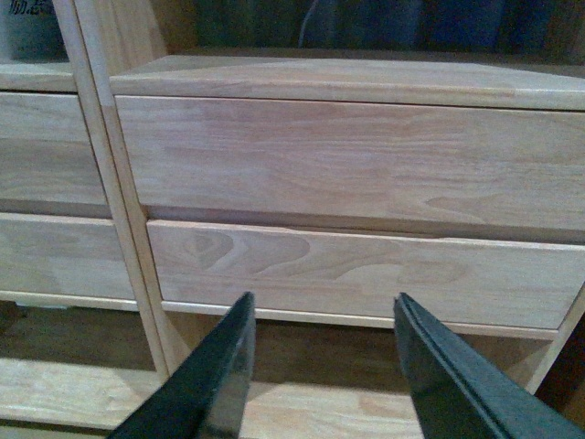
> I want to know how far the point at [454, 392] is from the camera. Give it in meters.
0.069 m
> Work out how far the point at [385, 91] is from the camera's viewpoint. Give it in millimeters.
344 mm
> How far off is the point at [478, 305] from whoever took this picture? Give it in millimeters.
470 mm
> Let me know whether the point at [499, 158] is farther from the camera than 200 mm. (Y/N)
Y
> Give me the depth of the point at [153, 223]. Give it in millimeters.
454 mm
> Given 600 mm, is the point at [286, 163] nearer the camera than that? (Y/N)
Y
